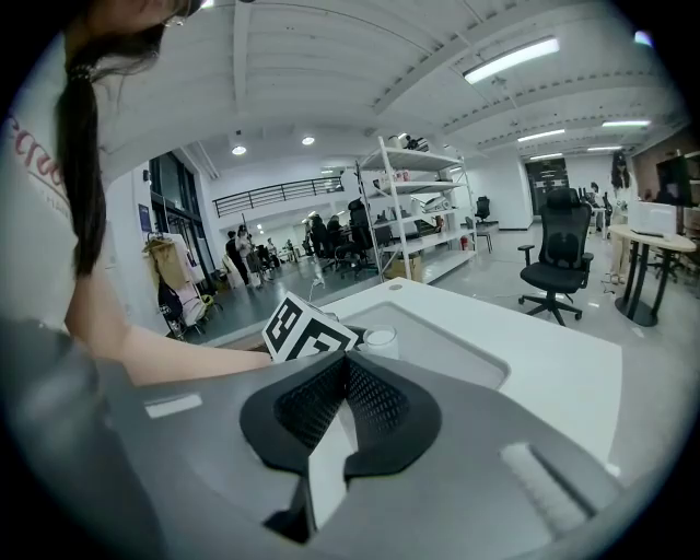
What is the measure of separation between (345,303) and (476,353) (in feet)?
1.455

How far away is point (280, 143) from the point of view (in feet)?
15.198

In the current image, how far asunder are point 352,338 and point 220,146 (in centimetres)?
660.9

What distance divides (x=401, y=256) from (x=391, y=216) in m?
0.477

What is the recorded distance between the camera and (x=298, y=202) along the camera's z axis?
602.6cm

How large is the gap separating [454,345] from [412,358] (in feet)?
0.251

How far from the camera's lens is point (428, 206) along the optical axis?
2.130 m

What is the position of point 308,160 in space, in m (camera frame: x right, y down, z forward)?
(-1.762, -4.902, 5.990)

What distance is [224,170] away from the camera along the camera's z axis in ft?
15.698

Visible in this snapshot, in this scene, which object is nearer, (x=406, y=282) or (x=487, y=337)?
(x=487, y=337)

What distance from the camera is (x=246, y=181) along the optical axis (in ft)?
17.176

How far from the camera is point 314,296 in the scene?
199.0 centimetres

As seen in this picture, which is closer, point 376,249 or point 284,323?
point 284,323

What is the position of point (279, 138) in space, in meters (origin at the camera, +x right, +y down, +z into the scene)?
(-2.400, -4.653, 4.323)

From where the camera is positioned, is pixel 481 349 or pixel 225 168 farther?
pixel 225 168

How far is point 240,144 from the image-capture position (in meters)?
3.858

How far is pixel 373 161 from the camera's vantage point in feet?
5.421
